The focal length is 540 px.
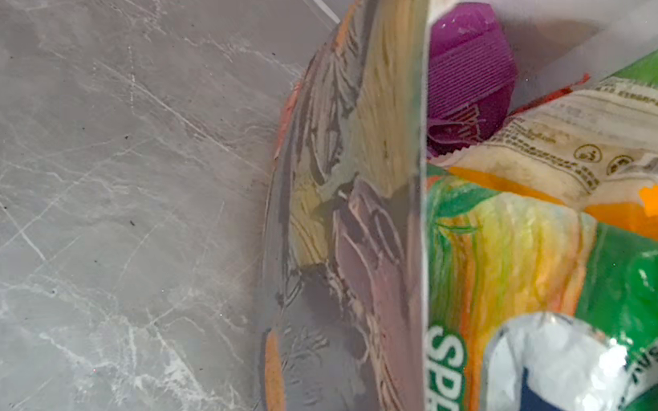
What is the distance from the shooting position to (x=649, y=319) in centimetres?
9.9

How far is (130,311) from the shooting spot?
326mm

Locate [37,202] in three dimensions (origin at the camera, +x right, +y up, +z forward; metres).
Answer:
(-0.154, 0.002, 0.330)

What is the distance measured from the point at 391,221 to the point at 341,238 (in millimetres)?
29

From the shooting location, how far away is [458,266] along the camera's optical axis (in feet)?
0.40

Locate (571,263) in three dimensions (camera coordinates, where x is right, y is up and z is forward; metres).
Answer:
(0.050, -0.011, 0.104)

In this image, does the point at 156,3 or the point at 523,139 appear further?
the point at 156,3

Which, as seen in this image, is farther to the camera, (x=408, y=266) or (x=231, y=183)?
(x=231, y=183)

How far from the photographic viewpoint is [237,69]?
0.36 m

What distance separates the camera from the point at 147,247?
1.093ft

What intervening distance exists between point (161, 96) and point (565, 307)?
0.980ft

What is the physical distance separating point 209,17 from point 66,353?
201 millimetres

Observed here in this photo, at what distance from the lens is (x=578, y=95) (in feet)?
0.52

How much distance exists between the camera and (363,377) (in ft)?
0.39

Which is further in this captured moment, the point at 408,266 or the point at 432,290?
the point at 432,290

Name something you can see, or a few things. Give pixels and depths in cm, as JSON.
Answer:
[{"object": "large green packet", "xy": [634, 310], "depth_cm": 9.7}]

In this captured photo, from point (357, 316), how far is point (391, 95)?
46mm

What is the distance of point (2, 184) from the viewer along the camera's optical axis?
0.33 m
